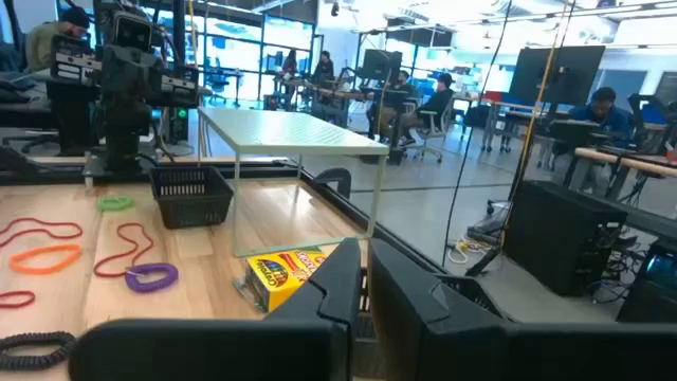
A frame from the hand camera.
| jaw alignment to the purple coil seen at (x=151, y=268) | 0.229 metres to the left / 0.170 metres down. |
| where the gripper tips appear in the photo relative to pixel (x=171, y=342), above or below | Above. |
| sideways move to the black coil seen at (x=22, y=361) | 0.256 metres to the left. |
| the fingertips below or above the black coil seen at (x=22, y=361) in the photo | Above. |
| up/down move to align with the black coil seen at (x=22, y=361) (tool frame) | 0.162 metres down. |
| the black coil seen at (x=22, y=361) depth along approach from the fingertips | 0.109 metres. |
